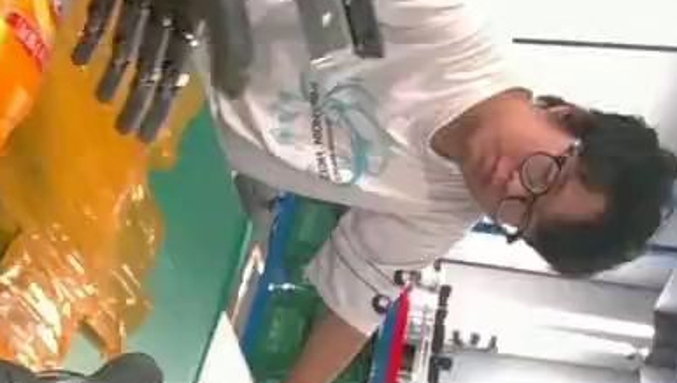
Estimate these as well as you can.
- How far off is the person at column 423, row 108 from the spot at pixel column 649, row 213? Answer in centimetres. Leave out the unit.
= 30
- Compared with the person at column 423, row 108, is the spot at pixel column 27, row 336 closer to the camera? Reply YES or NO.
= YES
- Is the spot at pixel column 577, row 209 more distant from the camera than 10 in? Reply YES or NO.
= YES
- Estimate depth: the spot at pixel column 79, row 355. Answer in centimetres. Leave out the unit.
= 65
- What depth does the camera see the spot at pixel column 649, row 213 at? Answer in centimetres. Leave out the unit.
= 87
